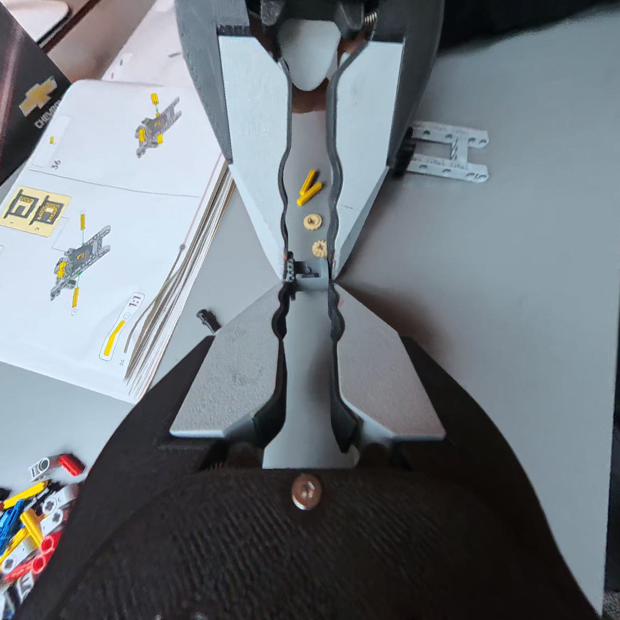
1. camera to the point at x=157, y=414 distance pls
6.8 centimeters.
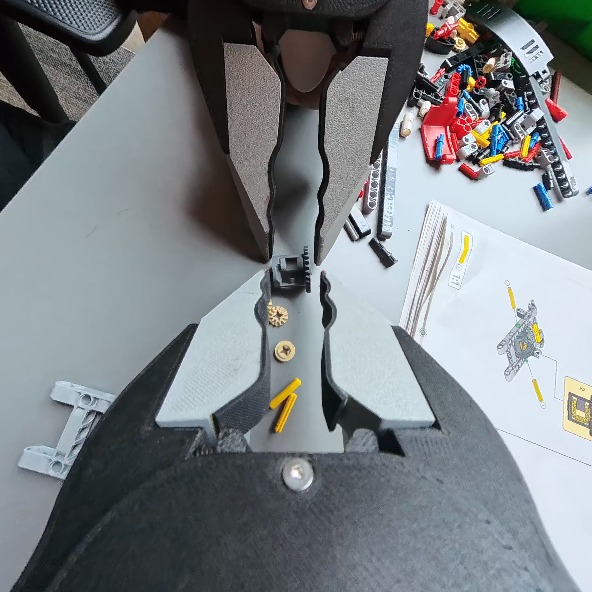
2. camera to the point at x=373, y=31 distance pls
10.5 centimeters.
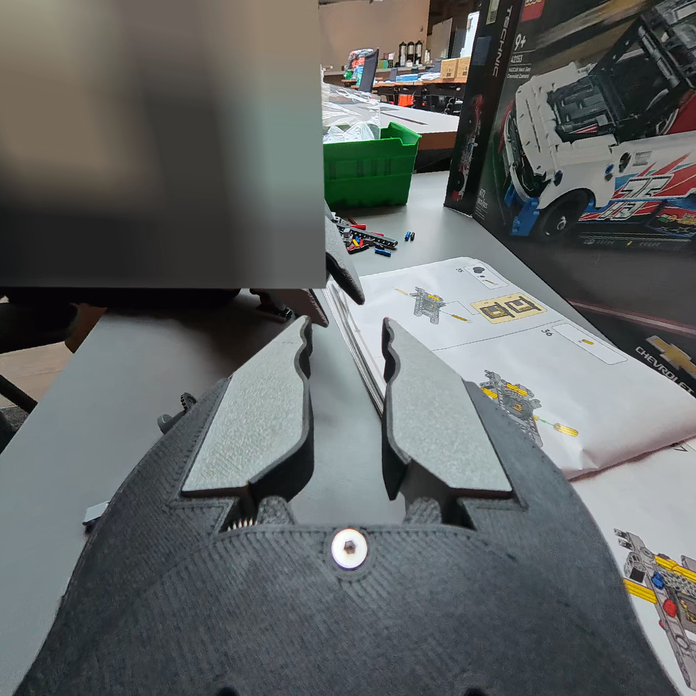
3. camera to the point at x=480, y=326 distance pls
27.0 centimeters.
